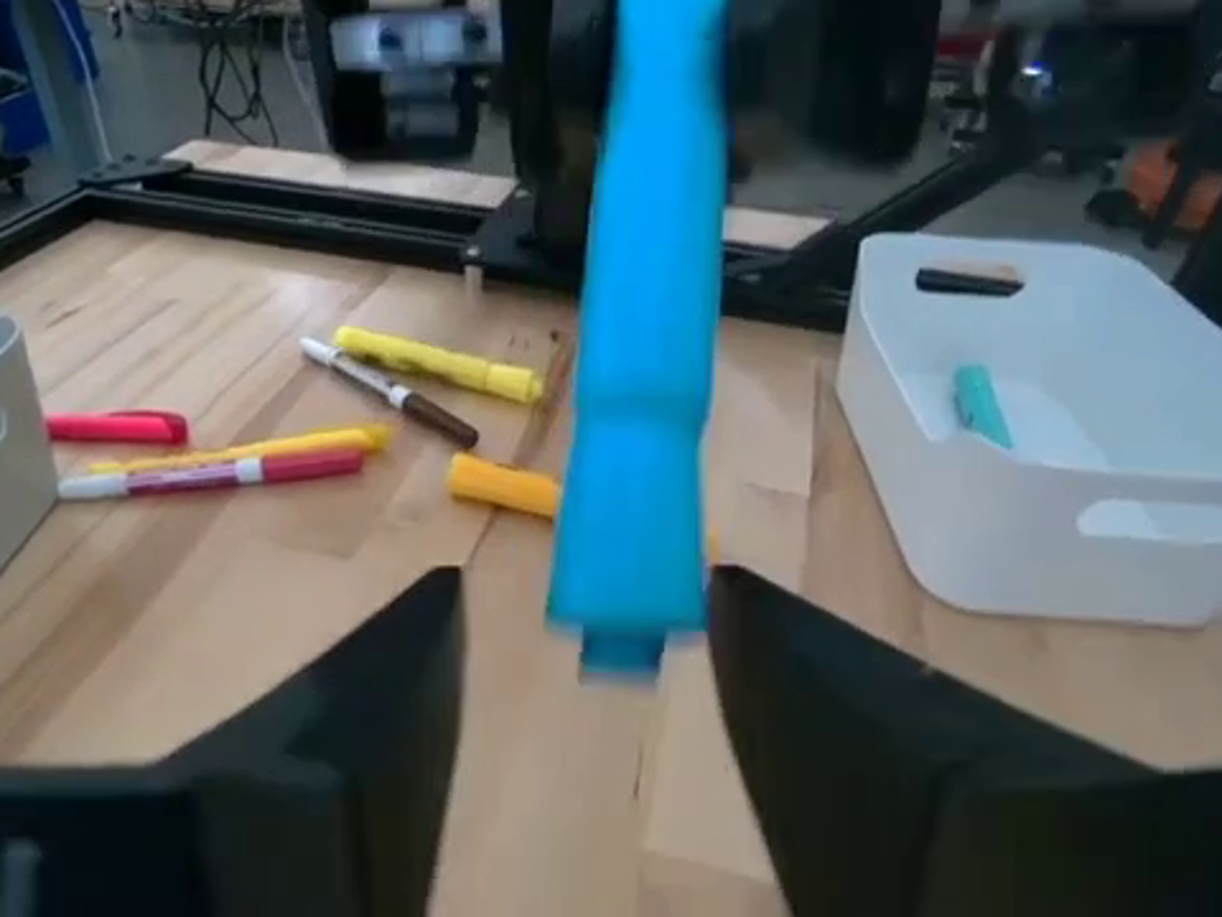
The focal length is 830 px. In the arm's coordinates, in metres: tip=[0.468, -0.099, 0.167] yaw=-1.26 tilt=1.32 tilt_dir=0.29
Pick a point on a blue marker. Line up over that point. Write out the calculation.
Blue marker: at (627, 564)
Spot straight below the gripper: (594, 610)
Offset right in the image ≈ 0.000 m
Offset up in the image ≈ -0.017 m (measured in the arm's xy plane; from this camera angle, the point appears above the landing spot)
Image right, in the arm's axes = (cos(yaw), sin(yaw)) = (cos(-1.26), sin(-1.26)) = (0.306, -0.952)
Image up, in the arm's axes = (-sin(yaw), cos(yaw)) = (0.952, 0.306)
Move = offset right * image right + offset up * image up = 0.000 * (0.306, -0.952) + (-0.017) * (0.952, 0.306) = (-0.016, -0.005) m
Target = tip + move = (0.468, -0.099) + (-0.016, -0.005) = (0.452, -0.104) m
Distance to move = sqrt((-0.016)^2 + (-0.005)^2) = 0.017 m
Lined up before moving (within 0.02 m)? 0.017 < 0.02, so yes
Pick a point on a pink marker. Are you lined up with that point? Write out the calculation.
Pink marker: at (271, 469)
Spot straight below the gripper: (594, 610)
Offset right in the image ≈ -0.115 m
Offset up in the image ≈ 0.231 m
Image right, in the arm's axes = (cos(yaw), sin(yaw)) = (cos(-1.26), sin(-1.26)) = (0.306, -0.952)
Image up, in the arm's axes = (-sin(yaw), cos(yaw)) = (0.952, 0.306)
Move = offset right * image right + offset up * image up = -0.115 * (0.306, -0.952) + 0.231 * (0.952, 0.306) = (0.185, 0.180) m
Target = tip + move = (0.468, -0.099) + (0.185, 0.180) = (0.653, 0.081) m
Distance to move = sqrt(0.185^2 + 0.180^2) = 0.258 m
Lined up (within 0.02 m)? 0.258 >= 0.02, so no
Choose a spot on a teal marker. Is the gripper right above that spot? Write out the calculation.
Teal marker: at (973, 380)
Spot straight below the gripper: (594, 610)
Offset right in the image ≈ 0.241 m
Offset up in the image ≈ 0.309 m
Image right, in the arm's axes = (cos(yaw), sin(yaw)) = (cos(-1.26), sin(-1.26)) = (0.306, -0.952)
Image up, in the arm's axes = (-sin(yaw), cos(yaw)) = (0.952, 0.306)
Move = offset right * image right + offset up * image up = 0.241 * (0.306, -0.952) + 0.309 * (0.952, 0.306) = (0.368, -0.135) m
Target = tip + move = (0.468, -0.099) + (0.368, -0.135) = (0.836, -0.234) m
Distance to move = sqrt(0.368^2 + (-0.135)^2) = 0.392 m
Lined up (within 0.02 m)? 0.392 >= 0.02, so no
